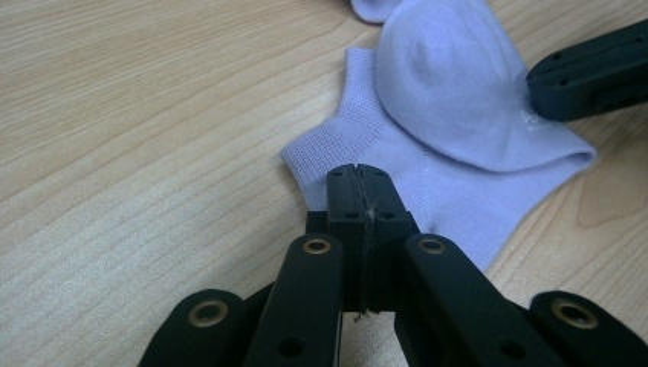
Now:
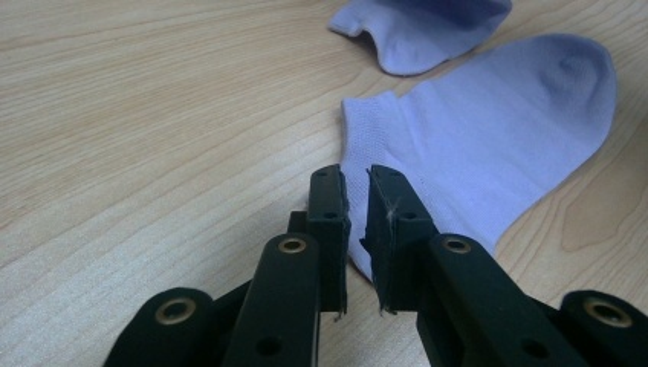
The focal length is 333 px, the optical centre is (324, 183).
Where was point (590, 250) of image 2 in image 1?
[612, 225]
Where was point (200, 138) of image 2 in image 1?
[151, 99]
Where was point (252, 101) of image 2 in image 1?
[215, 55]
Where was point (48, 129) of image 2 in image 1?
out of view
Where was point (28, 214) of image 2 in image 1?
out of view
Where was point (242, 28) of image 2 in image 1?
out of view
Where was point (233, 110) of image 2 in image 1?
[191, 66]
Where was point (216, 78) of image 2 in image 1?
[173, 28]
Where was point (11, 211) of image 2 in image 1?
out of view
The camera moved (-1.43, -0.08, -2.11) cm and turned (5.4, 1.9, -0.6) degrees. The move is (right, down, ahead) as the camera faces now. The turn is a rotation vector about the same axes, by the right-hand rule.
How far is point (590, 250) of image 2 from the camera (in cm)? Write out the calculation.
Same point in image 1: (612, 225)
Lens distortion: small
Corrected for the turn = (612, 225) rotated by (-5.4, -1.9, 0.6) degrees = (597, 259)
Parallax in y = 259 - 250 = 9 px, too small to triangulate
Depth ≈ 14.8 cm
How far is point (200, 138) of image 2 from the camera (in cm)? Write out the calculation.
Same point in image 1: (151, 99)
Lens distortion: small
Corrected for the turn = (151, 99) rotated by (-5.4, -1.9, 0.6) degrees = (141, 129)
Parallax in x = 141 - 200 = -59 px
Pixels from centre = 141 - 324 = -183 px
Depth = (focal length * move right - pixels from centre * move ahead) / parallax = (333 * (-1.43) - (-183) * (-2.11)) / (-59) = (-476.19 - 386.13) / (-59) = -862.32 / (-59) = 14.6 cm
